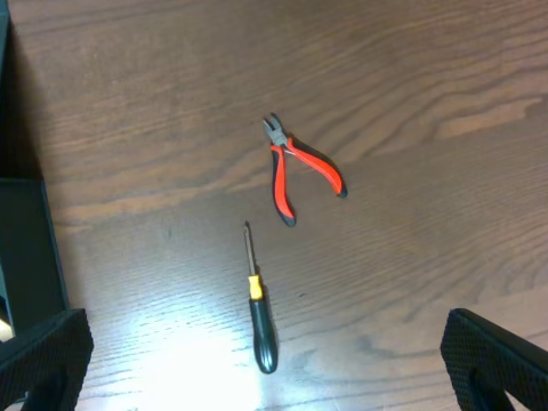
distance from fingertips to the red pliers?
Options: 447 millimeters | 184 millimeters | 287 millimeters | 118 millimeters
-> 287 millimeters
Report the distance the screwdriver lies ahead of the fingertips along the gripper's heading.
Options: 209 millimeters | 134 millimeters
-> 209 millimeters
